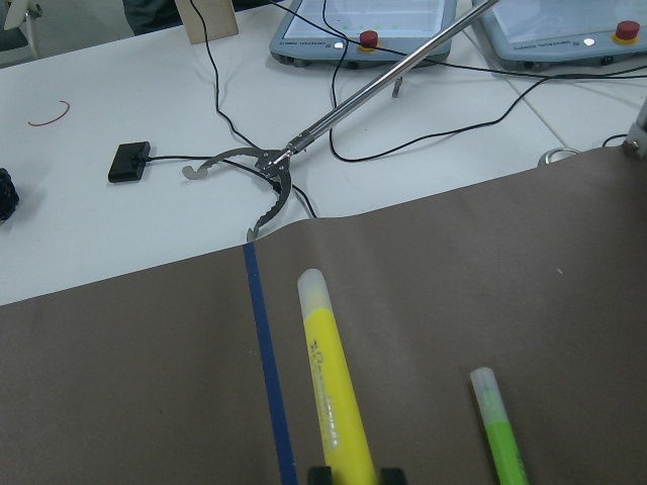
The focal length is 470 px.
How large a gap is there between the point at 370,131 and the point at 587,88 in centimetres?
31.7

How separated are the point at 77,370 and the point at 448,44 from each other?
0.670 metres

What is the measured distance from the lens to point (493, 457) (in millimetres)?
290

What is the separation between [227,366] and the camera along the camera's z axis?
354 millimetres

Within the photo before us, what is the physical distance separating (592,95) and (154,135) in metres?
0.644

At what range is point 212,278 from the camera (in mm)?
406

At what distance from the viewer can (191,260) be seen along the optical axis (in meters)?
0.422

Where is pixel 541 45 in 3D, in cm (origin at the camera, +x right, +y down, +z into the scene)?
(32.2, -29.3, 69.1)

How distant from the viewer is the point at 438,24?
76.5 cm

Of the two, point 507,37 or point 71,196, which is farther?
point 507,37

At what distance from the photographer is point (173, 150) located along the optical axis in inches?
27.38

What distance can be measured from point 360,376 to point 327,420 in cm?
16.2

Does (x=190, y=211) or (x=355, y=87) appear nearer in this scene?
(x=190, y=211)

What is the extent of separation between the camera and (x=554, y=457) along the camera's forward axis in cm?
29.0

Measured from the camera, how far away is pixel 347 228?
0.422 meters

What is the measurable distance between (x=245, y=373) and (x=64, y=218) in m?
0.427

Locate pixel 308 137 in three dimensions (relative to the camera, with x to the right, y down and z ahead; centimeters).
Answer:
(-1.9, -14.3, 62.7)

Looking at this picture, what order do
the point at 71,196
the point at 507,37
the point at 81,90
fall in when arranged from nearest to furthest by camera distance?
the point at 71,196
the point at 507,37
the point at 81,90

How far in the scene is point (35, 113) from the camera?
0.805m

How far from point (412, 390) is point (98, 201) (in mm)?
515

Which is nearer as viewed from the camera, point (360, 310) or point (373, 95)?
point (360, 310)

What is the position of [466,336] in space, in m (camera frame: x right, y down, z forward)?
(0.106, 0.068, 0.346)

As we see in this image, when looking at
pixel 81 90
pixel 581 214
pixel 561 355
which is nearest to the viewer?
pixel 561 355
